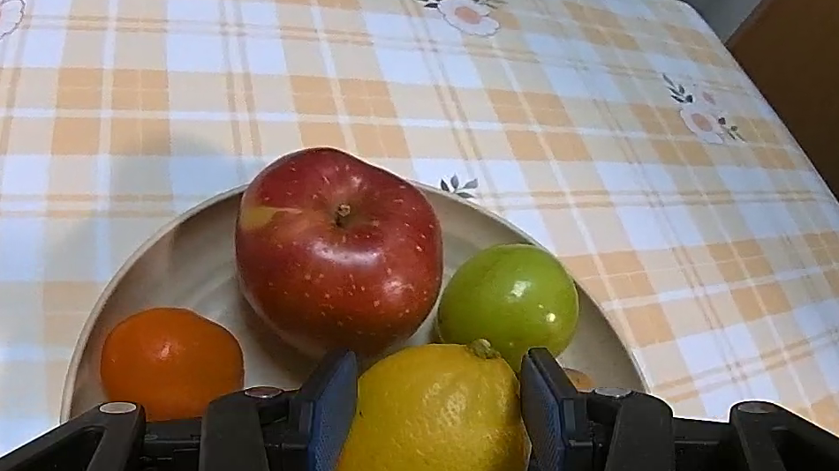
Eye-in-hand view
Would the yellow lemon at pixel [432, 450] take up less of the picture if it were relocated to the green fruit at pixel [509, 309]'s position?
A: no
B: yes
B
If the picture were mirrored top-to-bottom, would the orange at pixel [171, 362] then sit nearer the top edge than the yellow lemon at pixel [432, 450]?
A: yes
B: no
B
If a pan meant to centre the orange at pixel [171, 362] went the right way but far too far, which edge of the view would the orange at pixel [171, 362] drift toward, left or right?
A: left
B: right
B
